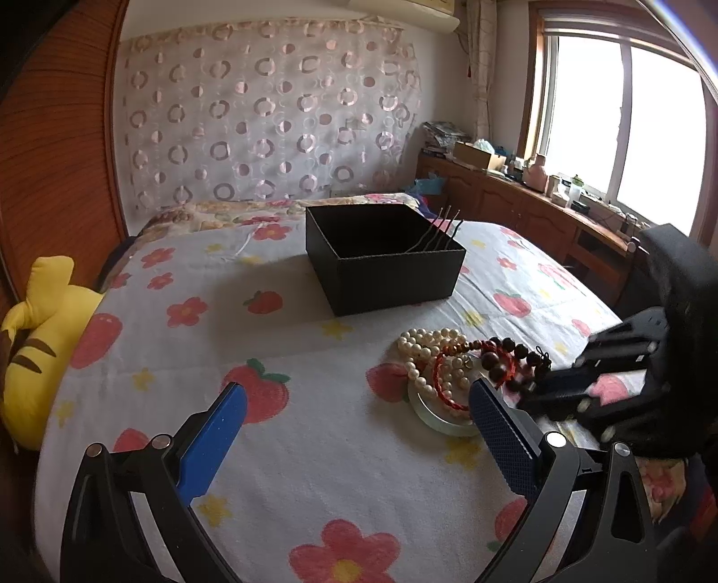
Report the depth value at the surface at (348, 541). 0.101 metres
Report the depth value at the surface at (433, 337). 0.211 metres
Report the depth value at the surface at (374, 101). 1.690 metres
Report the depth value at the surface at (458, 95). 1.802 metres
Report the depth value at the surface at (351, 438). 0.152 metres
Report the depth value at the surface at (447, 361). 0.188 metres
